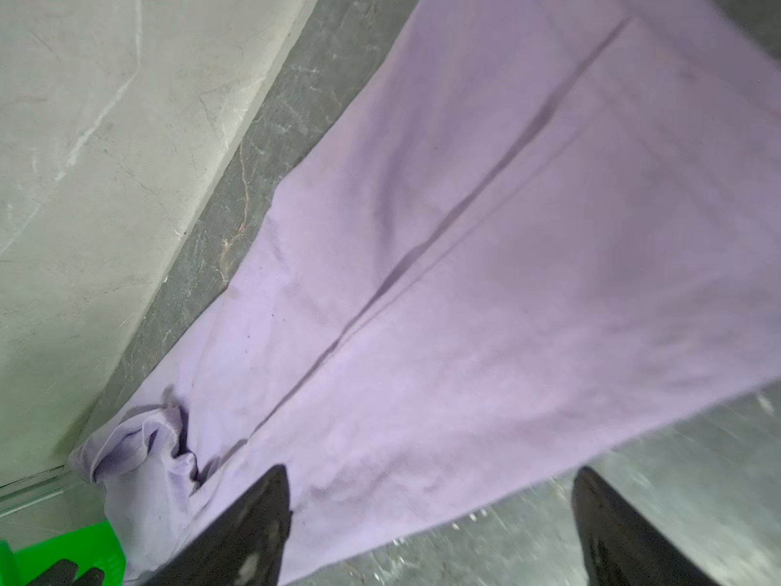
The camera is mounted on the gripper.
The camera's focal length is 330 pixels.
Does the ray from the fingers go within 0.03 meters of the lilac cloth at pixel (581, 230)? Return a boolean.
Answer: False
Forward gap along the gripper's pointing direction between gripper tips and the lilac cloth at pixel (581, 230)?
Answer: 3.0 inches
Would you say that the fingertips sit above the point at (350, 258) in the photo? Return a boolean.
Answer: False
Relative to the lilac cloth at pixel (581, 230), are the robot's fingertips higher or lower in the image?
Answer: Lower
